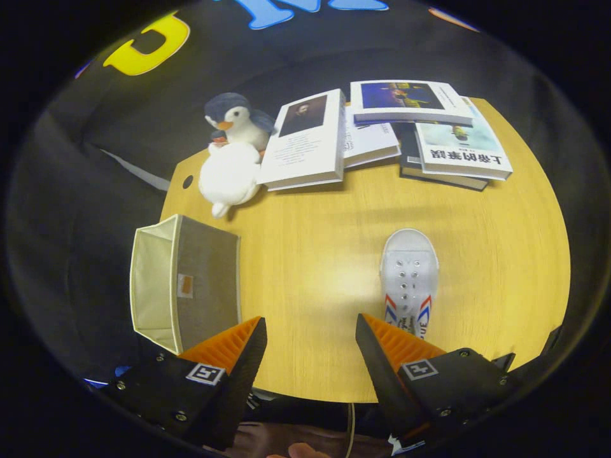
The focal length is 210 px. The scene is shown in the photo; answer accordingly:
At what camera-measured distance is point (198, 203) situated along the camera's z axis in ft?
1.94

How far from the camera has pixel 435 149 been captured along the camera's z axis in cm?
27.8

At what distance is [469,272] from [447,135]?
0.28m

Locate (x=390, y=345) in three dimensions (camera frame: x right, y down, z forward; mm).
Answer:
(47, 75, 93)

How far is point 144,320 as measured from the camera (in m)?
0.32

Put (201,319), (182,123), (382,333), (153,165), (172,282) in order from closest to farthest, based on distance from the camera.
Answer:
(382,333) → (172,282) → (201,319) → (182,123) → (153,165)

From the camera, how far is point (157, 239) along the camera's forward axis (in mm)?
433

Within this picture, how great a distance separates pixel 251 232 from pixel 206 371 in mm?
403

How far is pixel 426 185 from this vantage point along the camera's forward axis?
33.9 cm

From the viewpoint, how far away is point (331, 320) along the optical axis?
32.9cm

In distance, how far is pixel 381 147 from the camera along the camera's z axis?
0.32 meters

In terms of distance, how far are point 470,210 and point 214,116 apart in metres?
0.55

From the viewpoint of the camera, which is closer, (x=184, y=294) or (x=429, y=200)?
(x=184, y=294)

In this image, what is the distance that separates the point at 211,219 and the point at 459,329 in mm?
636

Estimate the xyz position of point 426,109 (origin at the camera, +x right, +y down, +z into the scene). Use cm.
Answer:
(22.0, -25.9, 27.6)

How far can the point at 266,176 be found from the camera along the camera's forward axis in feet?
1.28

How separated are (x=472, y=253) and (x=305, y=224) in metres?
0.32

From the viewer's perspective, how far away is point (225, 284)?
0.38m

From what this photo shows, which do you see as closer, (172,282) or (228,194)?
(172,282)

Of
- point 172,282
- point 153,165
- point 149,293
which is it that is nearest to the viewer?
point 172,282

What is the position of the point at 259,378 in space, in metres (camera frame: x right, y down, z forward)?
(-0.104, 0.372, 0.333)

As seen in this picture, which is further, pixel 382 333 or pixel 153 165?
pixel 153 165

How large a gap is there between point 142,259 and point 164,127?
612mm
